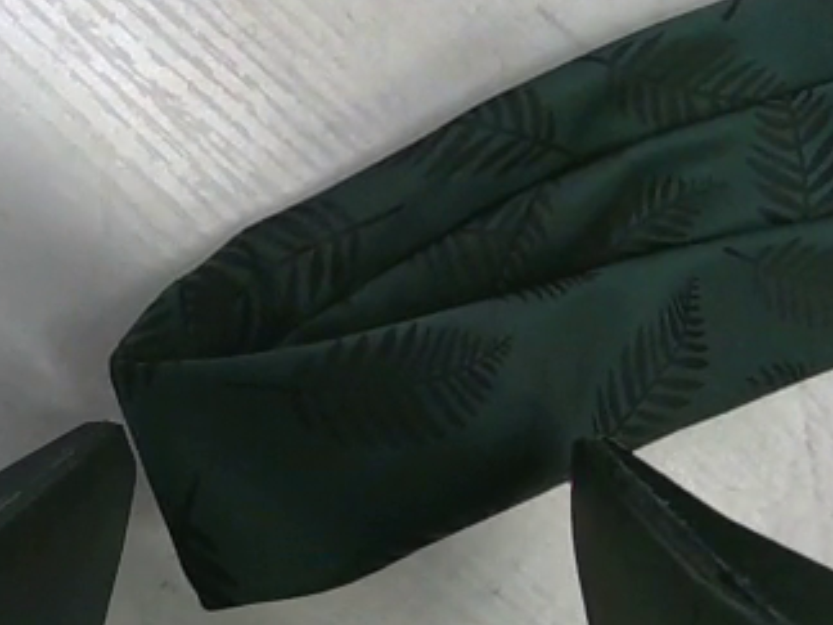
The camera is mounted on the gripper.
jaw tips to the dark green leaf-printed fabric necktie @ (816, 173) forward along the tool axis (cm) = 6
